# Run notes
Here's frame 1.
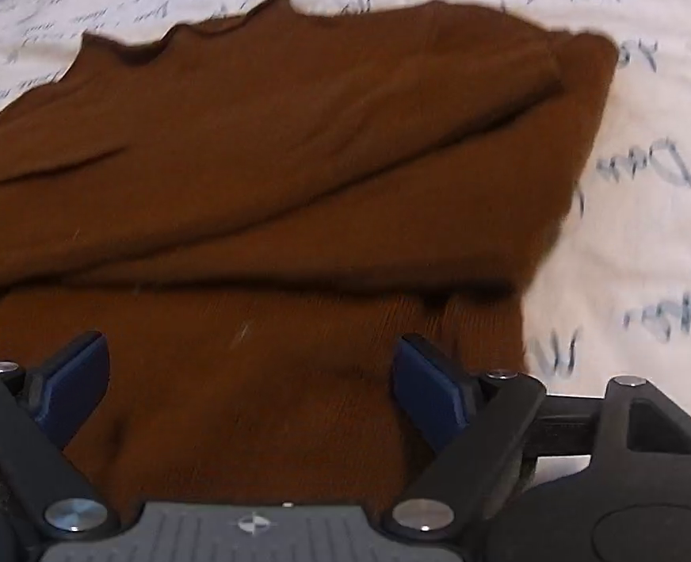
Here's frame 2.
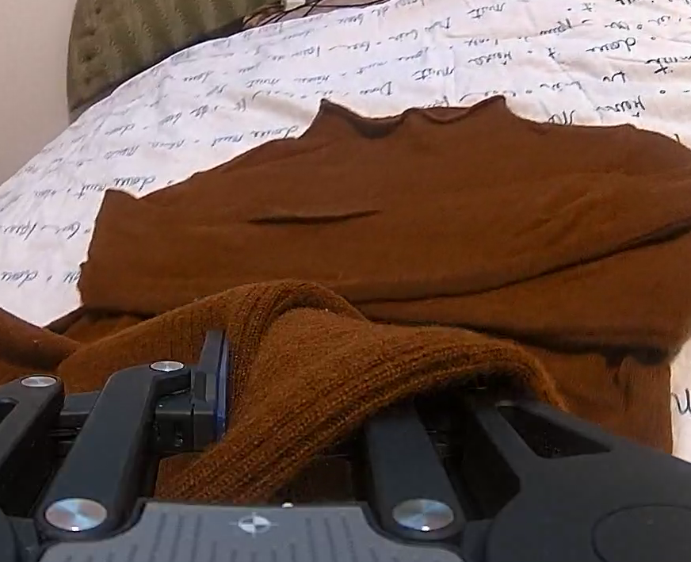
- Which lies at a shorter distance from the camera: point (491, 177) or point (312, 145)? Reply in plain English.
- That's point (491, 177).
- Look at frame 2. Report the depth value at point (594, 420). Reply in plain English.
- 225 millimeters.
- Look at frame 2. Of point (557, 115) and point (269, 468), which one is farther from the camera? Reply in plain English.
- My answer is point (557, 115).
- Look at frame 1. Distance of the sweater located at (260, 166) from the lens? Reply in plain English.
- It's about 242 millimeters away.
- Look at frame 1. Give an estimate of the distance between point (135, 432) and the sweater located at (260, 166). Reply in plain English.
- My estimate is 122 millimeters.
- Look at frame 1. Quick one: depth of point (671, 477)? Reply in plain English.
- The camera is 66 millimeters from point (671, 477).
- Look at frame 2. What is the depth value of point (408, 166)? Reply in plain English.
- I'd estimate 427 millimeters.
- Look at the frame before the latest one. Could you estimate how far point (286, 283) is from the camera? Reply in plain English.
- Estimated at 201 millimeters.
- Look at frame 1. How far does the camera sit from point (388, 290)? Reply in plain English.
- Point (388, 290) sits about 187 millimeters away.
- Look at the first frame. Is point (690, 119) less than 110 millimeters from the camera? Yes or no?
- no
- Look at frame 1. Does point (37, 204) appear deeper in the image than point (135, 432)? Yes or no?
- yes
